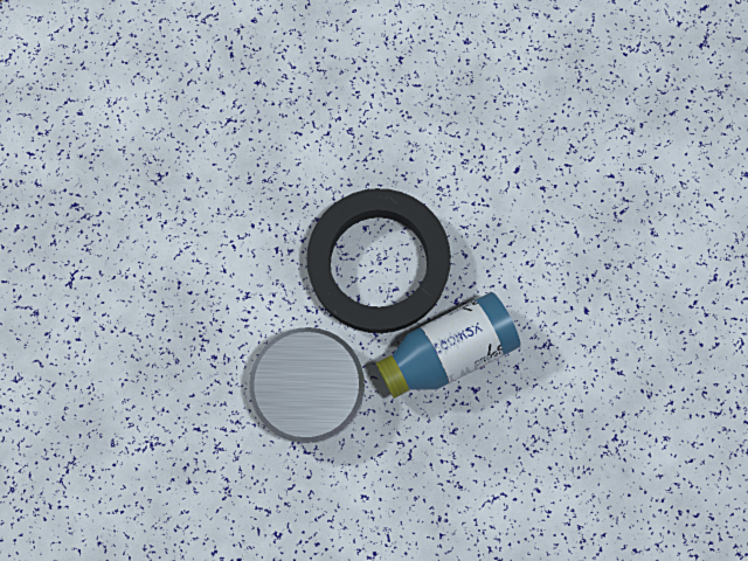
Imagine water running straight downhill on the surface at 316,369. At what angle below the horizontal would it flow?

0 deg.

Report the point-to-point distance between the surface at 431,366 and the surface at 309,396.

9 cm.

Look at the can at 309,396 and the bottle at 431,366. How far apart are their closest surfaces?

1 cm.

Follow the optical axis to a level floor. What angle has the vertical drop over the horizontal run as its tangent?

79 deg.

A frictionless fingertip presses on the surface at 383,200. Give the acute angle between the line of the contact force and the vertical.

0 deg.

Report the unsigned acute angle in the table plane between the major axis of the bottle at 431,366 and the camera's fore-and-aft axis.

65 deg.

